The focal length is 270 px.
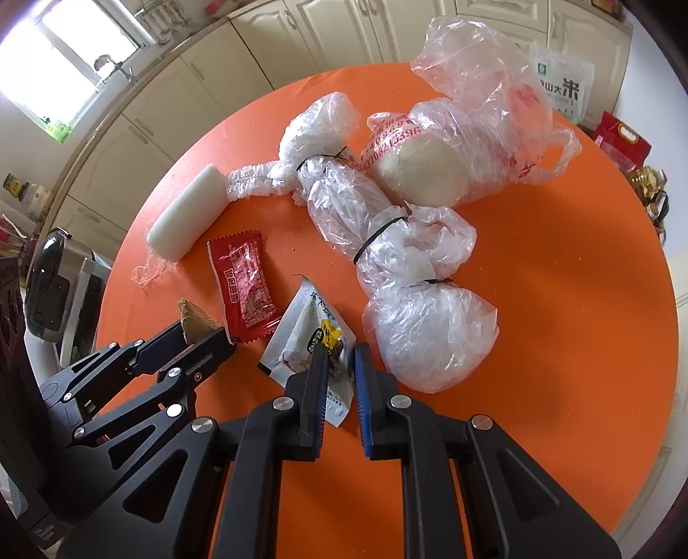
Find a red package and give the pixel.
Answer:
[624,142]

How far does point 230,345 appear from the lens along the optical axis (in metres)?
0.136

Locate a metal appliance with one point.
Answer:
[56,288]

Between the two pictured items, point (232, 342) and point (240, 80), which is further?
point (240, 80)

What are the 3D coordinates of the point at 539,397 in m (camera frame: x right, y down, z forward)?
(0.091, 0.052, 0.085)

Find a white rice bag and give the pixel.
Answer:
[559, 84]

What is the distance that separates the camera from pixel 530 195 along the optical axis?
11.7cm

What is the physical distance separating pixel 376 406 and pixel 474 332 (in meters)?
0.041

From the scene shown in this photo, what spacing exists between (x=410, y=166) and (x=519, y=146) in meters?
0.051

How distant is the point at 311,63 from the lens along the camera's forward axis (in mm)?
1144

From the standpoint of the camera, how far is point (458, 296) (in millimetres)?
86

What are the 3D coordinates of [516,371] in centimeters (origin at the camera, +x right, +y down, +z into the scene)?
(8.0, 4.0, 9.4)

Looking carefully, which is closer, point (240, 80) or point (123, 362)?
point (123, 362)

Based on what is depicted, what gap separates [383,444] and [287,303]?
0.308ft

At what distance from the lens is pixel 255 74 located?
4.044ft

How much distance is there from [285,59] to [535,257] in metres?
1.729

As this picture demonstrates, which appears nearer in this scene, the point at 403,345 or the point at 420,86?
the point at 403,345

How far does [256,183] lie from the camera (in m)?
0.153

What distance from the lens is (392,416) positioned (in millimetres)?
72

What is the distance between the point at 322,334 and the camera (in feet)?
0.381
